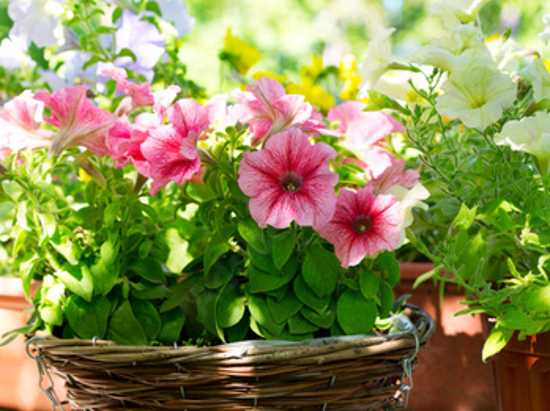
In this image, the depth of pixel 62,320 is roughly 1055mm.
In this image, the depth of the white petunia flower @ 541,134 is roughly 1014mm.
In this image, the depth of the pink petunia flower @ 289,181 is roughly 1007mm.
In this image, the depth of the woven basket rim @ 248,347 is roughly 995mm.
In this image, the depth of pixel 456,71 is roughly 1018mm.
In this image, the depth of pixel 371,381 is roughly 1042mm.
